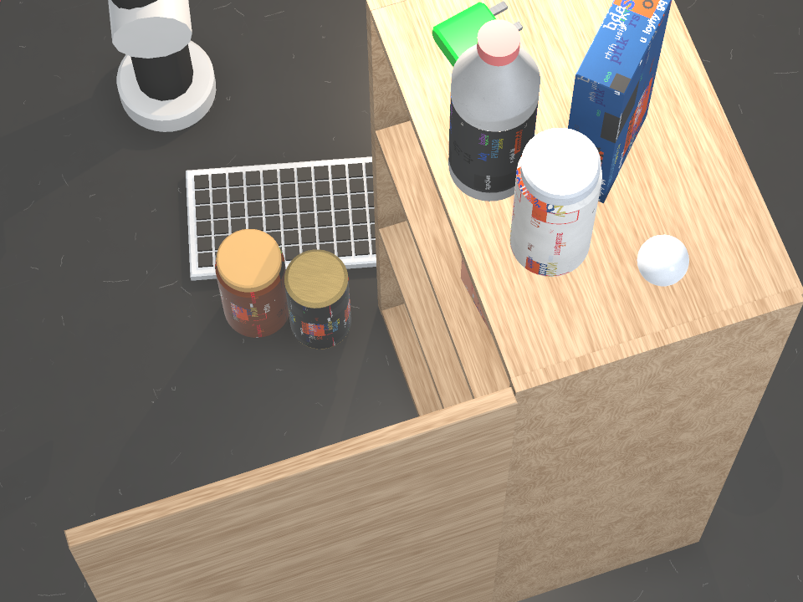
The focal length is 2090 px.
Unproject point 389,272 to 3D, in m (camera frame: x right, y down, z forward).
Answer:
(-0.013, -0.030, 2.170)

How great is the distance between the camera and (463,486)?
1694 millimetres

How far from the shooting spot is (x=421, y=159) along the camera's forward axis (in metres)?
1.86

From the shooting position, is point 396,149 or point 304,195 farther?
point 304,195

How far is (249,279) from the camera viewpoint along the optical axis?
7.012 feet

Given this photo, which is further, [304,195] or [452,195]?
[304,195]

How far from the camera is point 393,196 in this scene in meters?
2.01

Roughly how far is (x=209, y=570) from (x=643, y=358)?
38.9 cm

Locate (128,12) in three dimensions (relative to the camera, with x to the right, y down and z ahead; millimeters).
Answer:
(-281, -298, 2152)

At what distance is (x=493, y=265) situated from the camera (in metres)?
1.59

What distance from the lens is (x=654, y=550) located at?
213.8 cm

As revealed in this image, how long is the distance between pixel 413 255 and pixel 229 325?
0.30m

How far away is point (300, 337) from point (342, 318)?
6.0 cm

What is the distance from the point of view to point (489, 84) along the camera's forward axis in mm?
1474

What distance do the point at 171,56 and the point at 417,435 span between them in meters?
0.84

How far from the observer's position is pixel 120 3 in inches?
84.57

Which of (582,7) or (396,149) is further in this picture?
(396,149)
